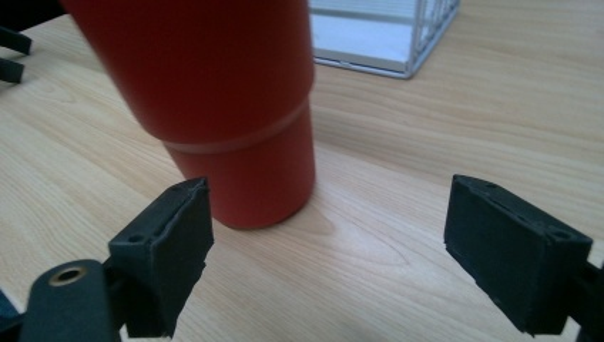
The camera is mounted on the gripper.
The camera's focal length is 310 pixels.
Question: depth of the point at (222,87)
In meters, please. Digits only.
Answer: 0.10

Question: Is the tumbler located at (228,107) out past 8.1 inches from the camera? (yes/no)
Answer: no

